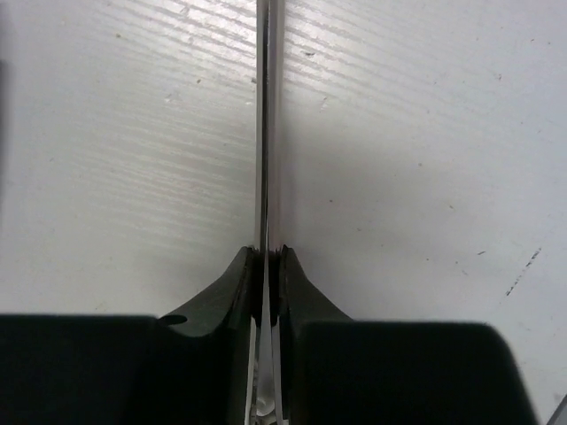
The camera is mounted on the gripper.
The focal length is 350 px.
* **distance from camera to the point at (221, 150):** 13.9cm
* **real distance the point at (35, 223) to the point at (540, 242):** 22.0cm
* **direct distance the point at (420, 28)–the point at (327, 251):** 9.4cm
